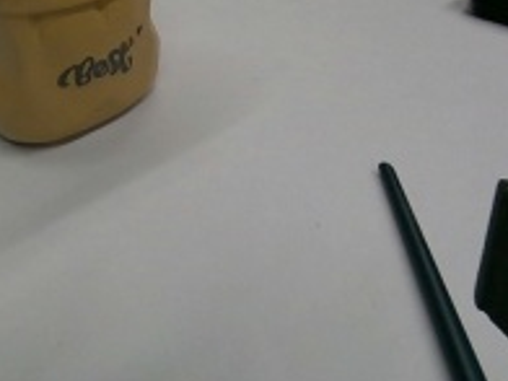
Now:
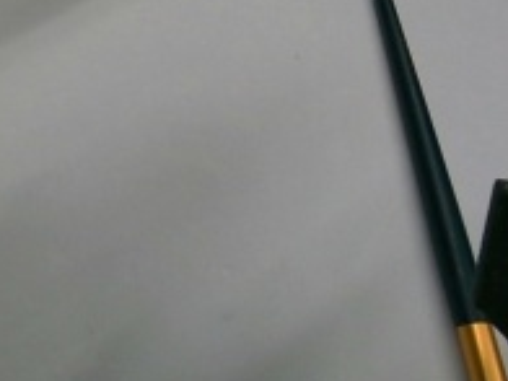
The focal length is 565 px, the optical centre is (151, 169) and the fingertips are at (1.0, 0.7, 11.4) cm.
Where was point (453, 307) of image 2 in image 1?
out of view
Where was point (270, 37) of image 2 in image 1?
[293, 208]
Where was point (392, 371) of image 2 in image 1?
out of view
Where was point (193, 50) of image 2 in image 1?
[226, 220]
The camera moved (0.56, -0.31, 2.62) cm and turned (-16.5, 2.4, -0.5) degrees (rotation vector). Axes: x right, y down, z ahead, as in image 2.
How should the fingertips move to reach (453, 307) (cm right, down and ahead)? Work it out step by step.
Same point in image 1: out of view, so can't triangulate
Depth: about 13.5 cm
Right of the camera = (x - centre x) * depth / focal length = (453 - 151) * 13.5 / 565 = 7.2 cm
Down from the camera = (y - centre y) * depth / focal length = (307 - 169) * 13.5 / 565 = 3.3 cm
Offset = (right, down, depth) - fingertips = (7.2, 3.3, 13.5) - (1.0, 0.7, 11.4) = (6.2, 2.6, 2.1) cm
Between the fingers? no
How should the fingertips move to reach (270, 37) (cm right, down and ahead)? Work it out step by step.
Same point in image 1: (293, 208)
Lens distortion: small
Without the rotation = (293, 208) rotated by (16.5, -2.4, 0.5) degrees = (271, 45)
Disparity in y = 45 - 37 = 8 px, too small to triangulate
Depth: about 17.5 cm
Right of the camera = (x - centre x) * depth / focal length = (270 - 151) * 17.5 / 565 = 3.7 cm
Down from the camera = (y - centre y) * depth / focal length = (37 - 169) * 17.5 / 565 = -4.1 cm
Offset = (right, down, depth) - fingertips = (3.7, -4.1, 17.5) - (1.0, 0.7, 11.4) = (2.7, -4.8, 6.1) cm
Between the fingers? no
